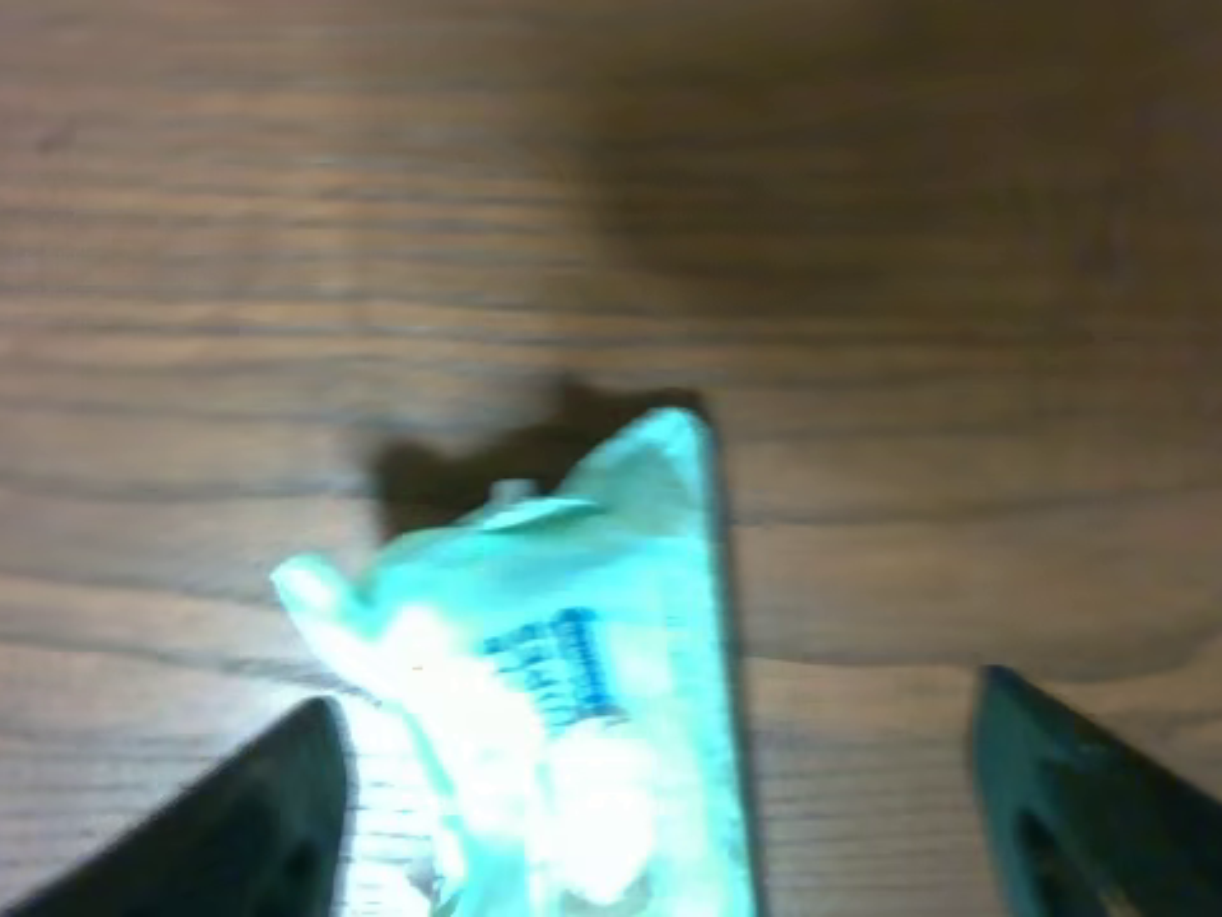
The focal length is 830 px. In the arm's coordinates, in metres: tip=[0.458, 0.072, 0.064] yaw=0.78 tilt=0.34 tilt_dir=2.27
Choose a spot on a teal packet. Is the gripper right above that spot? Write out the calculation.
Teal packet: pixel (525, 627)
Going straight down, the gripper lands at: (632, 643)
Offset right in the picture ≈ -0.017 m
Offset up in the picture ≈ 0.004 m
Picture right, in the arm's axes = (cos(yaw), sin(yaw)) = (cos(0.78), sin(0.78)) = (0.711, 0.703)
Picture up, in the arm's axes = (-sin(yaw), cos(yaw)) = (-0.703, 0.711)
Move = offset right × picture right + offset up × picture up = -0.017 × (0.711, 0.703) + 0.004 × (-0.703, 0.711) = (-0.015, -0.009) m
Target = tip + move = (0.458, 0.072) + (-0.015, -0.009) = (0.443, 0.063) m
Distance to move = √((-0.015)² + (-0.009)²) = 0.017 m
Lined up (within 0.02 m)? 0.017 < 0.02, so yes
